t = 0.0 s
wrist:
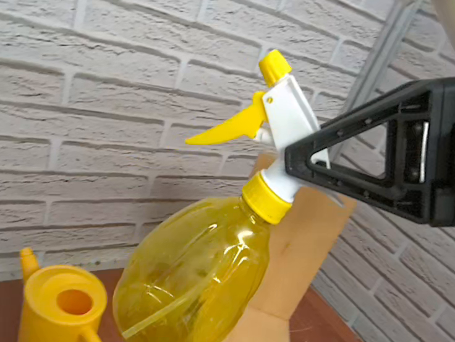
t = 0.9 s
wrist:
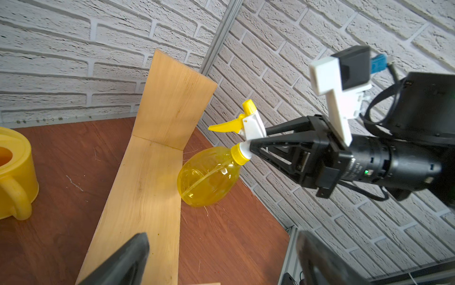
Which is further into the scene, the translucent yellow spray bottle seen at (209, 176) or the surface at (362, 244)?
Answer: the surface at (362, 244)
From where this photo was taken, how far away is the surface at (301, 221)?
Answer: 25.6 in
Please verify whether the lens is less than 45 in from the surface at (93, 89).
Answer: yep
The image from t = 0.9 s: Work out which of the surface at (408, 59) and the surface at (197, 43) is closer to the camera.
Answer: the surface at (408, 59)
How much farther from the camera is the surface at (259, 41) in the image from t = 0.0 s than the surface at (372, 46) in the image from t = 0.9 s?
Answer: 11.4 in
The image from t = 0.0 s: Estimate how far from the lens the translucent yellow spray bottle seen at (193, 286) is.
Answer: 10.2 in
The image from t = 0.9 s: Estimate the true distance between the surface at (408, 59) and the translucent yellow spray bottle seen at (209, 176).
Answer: 22.2 in
